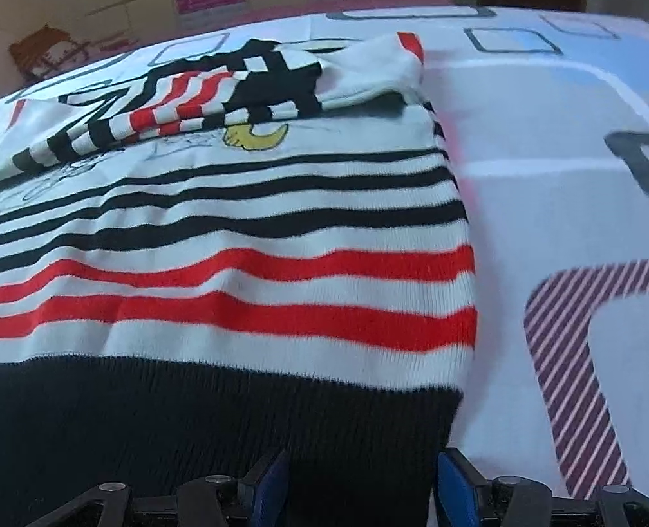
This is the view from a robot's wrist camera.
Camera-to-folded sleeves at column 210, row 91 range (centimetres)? 42.2
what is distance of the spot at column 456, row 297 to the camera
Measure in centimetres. 20.6
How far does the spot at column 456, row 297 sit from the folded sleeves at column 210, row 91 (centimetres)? 32.4
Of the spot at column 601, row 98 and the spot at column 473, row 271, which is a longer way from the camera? spot at column 601, row 98
